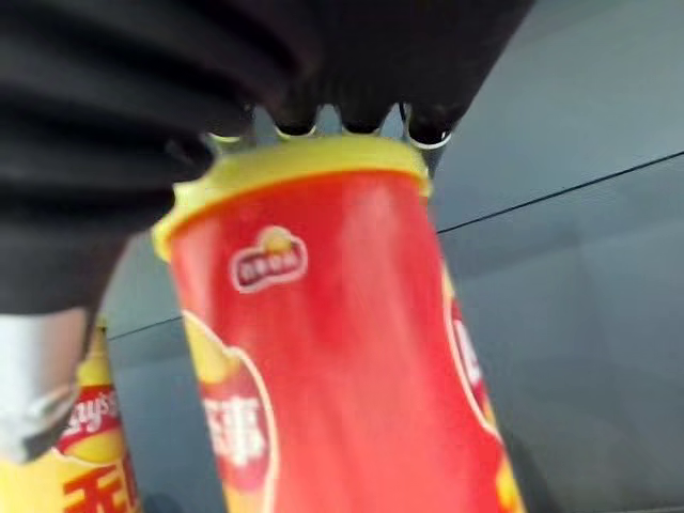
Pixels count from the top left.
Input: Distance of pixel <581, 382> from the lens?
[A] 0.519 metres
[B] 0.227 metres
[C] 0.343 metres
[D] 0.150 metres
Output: B
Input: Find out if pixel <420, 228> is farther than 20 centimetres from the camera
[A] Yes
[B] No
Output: B
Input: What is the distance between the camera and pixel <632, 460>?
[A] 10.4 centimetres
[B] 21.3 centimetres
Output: B
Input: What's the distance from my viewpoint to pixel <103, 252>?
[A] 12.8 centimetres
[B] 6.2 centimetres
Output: B
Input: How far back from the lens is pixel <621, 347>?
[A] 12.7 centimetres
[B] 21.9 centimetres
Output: B
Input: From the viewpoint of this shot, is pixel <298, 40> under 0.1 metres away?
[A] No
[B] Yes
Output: B
